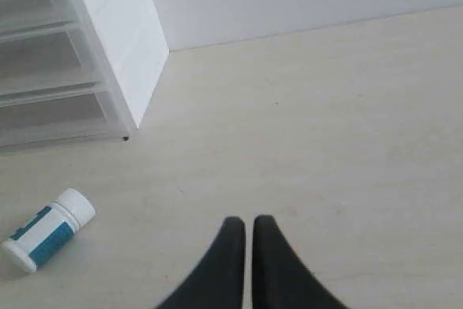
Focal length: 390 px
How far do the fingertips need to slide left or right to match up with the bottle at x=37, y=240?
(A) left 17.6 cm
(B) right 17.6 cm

(A)

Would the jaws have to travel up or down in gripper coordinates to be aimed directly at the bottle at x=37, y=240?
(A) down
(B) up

(A)

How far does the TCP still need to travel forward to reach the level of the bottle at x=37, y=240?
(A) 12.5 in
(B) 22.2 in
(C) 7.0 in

(C)

